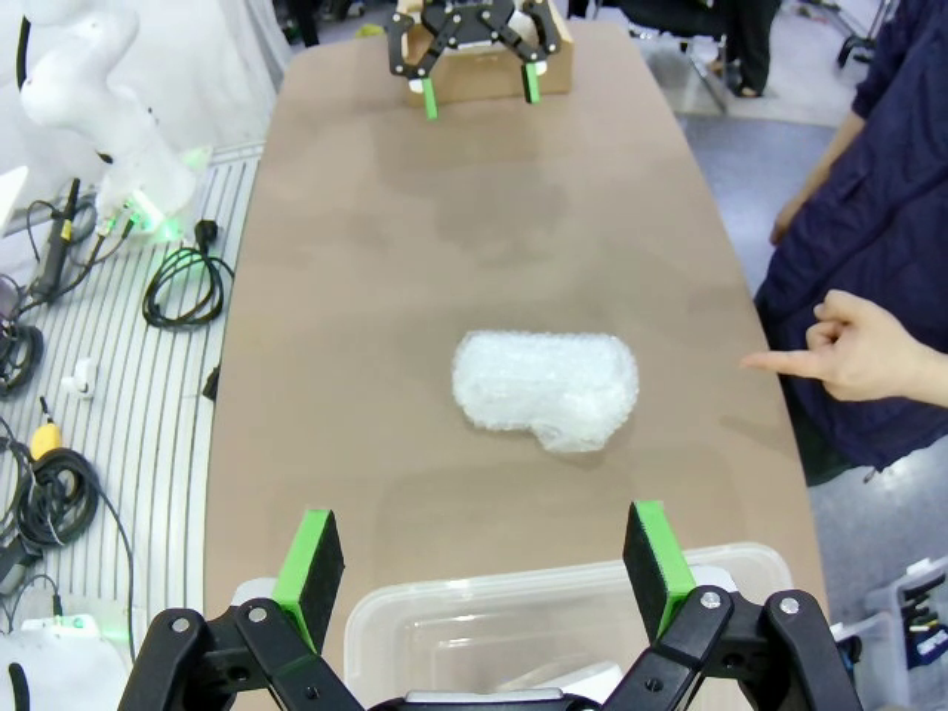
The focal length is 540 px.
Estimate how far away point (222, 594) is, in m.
0.445
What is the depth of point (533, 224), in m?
0.611
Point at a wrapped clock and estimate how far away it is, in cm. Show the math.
Location: (544, 391)
Edge pixels: (453, 389), (638, 395)
Apparent span = √((638 - 453)² + (395 - 389)²) = 185 px
Real span ≈ 15.5 cm
Distance = focal length · real span / apparent span = 540 · 15.5 / 185 = 45.2 cm
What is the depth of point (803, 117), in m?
2.013
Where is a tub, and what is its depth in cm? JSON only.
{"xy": [445, 631], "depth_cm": 43.1}
